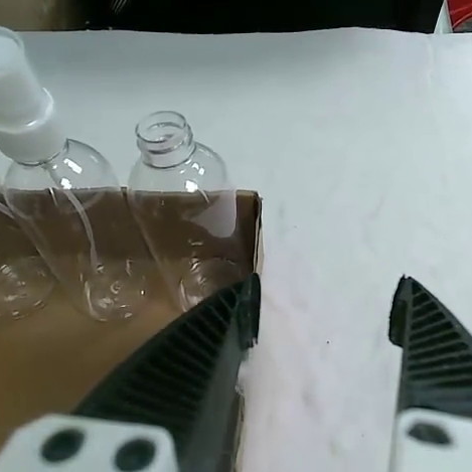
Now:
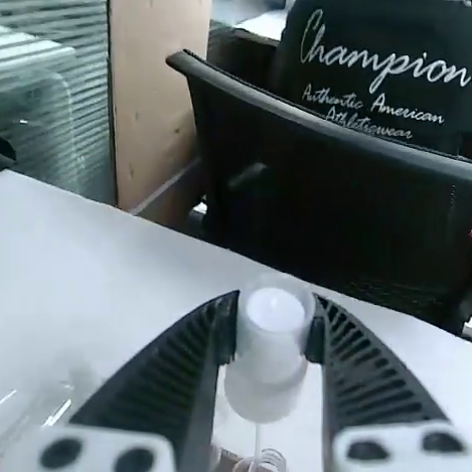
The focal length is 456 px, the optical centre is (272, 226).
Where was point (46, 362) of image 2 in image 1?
out of view
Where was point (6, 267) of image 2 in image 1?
out of view
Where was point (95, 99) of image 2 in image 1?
out of view
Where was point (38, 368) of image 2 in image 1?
out of view
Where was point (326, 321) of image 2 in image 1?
on the gripper
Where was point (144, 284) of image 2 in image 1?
hidden
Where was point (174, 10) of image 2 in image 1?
out of view
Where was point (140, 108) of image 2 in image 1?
out of view
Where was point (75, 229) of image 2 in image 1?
out of view
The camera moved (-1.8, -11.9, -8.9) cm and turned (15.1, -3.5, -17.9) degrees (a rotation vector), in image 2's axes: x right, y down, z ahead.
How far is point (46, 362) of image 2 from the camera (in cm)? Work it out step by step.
In image 1: out of view, so can't triangulate
Estimated depth ~ 40.5 cm
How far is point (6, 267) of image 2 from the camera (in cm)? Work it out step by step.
In image 1: out of view, so can't triangulate
Estimated depth ~ 49.1 cm
